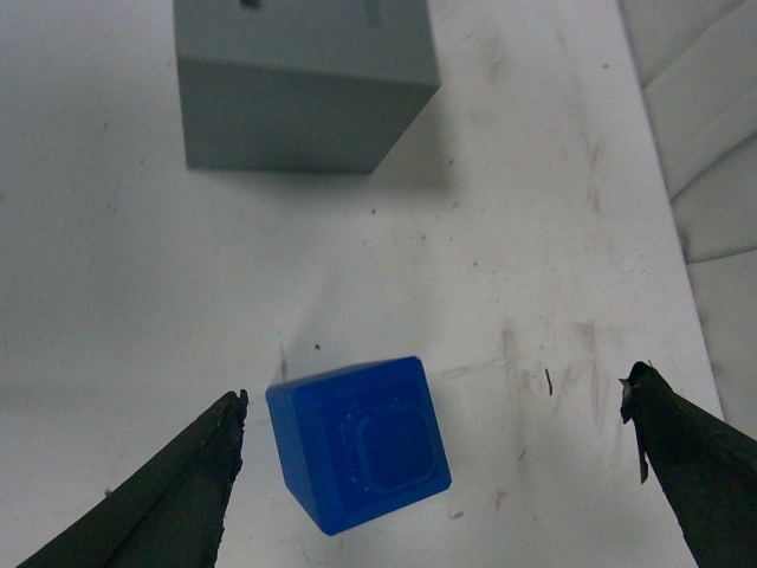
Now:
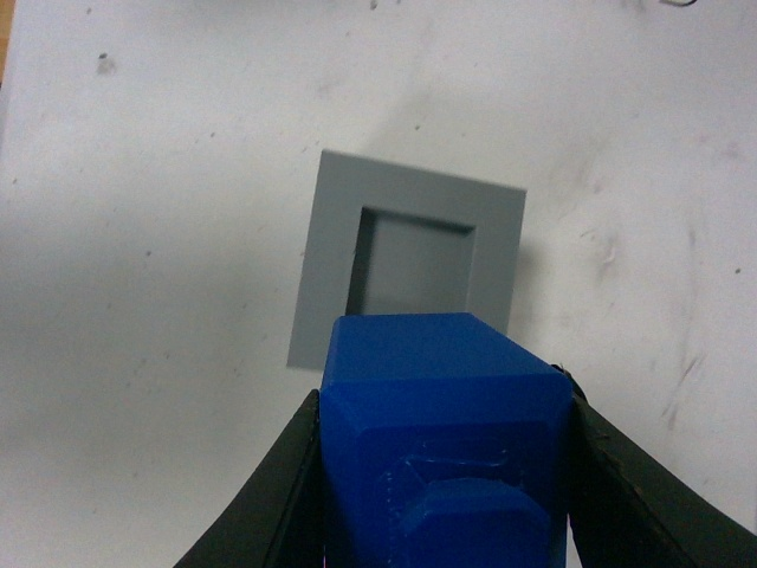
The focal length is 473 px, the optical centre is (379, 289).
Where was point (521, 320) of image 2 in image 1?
[433, 120]
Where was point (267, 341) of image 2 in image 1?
[146, 166]
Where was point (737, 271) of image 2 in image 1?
[605, 66]
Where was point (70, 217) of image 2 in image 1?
out of view
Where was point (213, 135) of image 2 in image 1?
out of view
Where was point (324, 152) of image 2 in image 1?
out of view
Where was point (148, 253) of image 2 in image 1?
out of view
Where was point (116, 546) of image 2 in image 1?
out of view
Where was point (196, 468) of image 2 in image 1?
[76, 340]
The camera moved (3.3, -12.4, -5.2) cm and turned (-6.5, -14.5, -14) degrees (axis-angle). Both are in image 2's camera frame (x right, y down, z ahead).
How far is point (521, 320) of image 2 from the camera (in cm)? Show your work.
Match in image 1: (433, 120)
Lens distortion: small
Corrected for the turn = (433, 120) rotated by (6.5, 14.5, 14) degrees = (619, 77)
Disparity in y = 77 - 320 = -243 px
Pixels from centre = 77 - 289 = -212 px
Depth = (focal length · move down - pixels from centre · move ahead) / disparity = (473 · (-12.4) - (-212) · (-5.2)) / (-243) = (-5865.2 - 1102.4) / (-243) = -6967.6 / (-243) = 28.7 cm
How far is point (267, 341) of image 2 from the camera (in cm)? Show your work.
Match in image 1: (146, 166)
Lens distortion: small
Corrected for the turn = (146, 166) rotated by (6.5, 14.5, 14) degrees = (314, 82)
Disparity in y = 82 - 341 = -259 px
Pixels from centre = 82 - 289 = -207 px
Depth = (focal length · move down - pixels from centre · move ahead) / disparity = (473 · (-12.4) - (-207) · (-5.2)) / (-259) = (-5865.2 - 1076.4) / (-259) = -6941.6 / (-259) = 26.8 cm
